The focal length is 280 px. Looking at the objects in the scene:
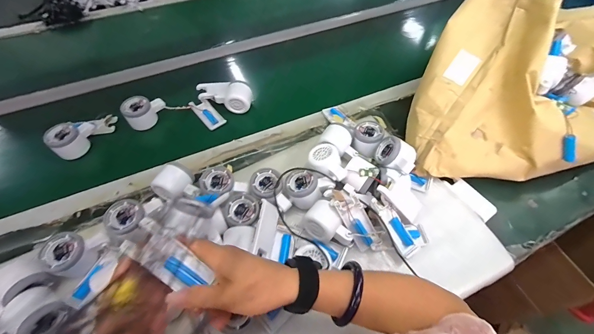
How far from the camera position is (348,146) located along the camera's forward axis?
21.94 inches

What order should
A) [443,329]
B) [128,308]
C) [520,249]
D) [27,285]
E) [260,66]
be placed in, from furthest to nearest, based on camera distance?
[260,66] → [520,249] → [27,285] → [128,308] → [443,329]

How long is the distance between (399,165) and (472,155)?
0.500ft

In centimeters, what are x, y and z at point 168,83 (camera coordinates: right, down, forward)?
(-34.5, -22.5, 75.9)

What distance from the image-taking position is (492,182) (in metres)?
0.566

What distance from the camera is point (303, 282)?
0.949 ft

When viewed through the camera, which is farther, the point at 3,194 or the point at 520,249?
the point at 3,194

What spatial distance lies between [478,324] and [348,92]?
63.4 cm

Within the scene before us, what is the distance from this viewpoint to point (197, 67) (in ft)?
2.495

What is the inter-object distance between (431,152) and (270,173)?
0.307 m

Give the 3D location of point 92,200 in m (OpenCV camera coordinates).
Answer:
(-0.379, 0.063, 0.524)

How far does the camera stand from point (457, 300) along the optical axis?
32.2cm

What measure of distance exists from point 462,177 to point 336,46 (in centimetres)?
47.8

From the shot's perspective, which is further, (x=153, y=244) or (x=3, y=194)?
(x=3, y=194)

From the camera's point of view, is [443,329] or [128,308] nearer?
[443,329]

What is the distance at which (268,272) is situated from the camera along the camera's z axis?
29.3 cm

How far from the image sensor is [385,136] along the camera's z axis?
21.57 inches

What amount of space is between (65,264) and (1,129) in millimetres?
541

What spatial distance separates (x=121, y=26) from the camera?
2.900 feet

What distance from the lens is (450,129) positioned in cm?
53.4

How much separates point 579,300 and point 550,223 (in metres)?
0.337

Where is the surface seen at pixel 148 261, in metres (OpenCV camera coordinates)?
(-0.157, 0.100, 0.297)

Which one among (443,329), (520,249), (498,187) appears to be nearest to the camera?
(443,329)
